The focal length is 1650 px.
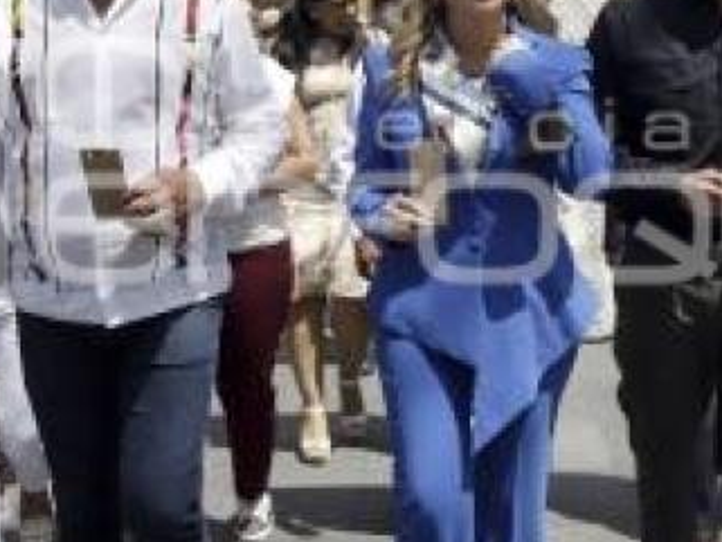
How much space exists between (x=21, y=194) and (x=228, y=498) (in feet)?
8.77

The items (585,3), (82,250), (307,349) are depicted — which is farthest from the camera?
(307,349)

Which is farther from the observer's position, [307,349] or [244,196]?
[307,349]

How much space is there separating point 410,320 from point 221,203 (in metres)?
0.48

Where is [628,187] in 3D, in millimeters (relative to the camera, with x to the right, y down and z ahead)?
(590, -185, 3669)

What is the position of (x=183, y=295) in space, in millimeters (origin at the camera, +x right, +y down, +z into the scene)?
(-351, 48, 3250)

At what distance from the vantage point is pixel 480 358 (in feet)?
11.2

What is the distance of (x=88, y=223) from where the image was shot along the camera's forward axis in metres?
3.20

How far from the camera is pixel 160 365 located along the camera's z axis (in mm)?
3249

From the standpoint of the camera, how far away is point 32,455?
4.82m

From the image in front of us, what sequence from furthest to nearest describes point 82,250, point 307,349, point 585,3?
point 307,349 > point 585,3 > point 82,250

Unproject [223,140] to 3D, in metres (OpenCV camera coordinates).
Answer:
(-0.28, -0.27, 3.35)

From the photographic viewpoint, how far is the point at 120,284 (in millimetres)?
3207

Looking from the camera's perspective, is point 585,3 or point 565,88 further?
point 585,3

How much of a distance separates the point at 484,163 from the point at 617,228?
0.47 metres

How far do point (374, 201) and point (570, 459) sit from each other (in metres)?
3.06

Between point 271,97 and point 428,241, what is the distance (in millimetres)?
443

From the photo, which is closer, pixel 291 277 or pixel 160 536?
pixel 160 536

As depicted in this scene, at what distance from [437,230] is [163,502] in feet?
2.59

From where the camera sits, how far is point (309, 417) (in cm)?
634

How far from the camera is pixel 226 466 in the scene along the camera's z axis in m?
6.23

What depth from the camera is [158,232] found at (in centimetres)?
316

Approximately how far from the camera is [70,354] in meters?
3.28
